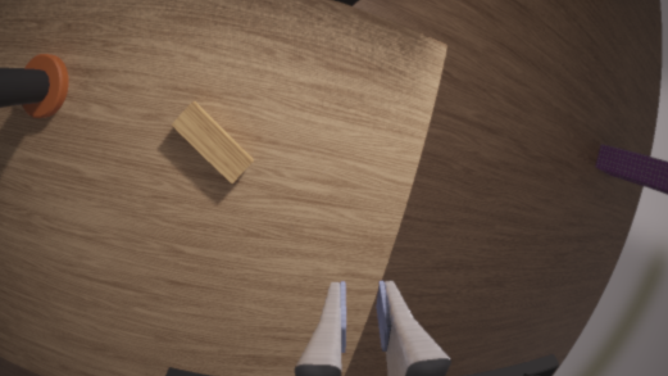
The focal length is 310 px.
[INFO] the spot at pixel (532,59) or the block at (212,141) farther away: The spot at pixel (532,59).
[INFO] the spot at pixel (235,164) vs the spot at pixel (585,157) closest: The spot at pixel (235,164).
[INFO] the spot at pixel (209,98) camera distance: 0.354 m.
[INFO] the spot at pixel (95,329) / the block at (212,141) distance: 0.421 m.
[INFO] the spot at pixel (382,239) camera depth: 0.478 m.
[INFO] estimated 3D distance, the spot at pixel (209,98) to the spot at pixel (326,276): 0.314 m.
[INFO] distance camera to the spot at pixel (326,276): 0.470 m.
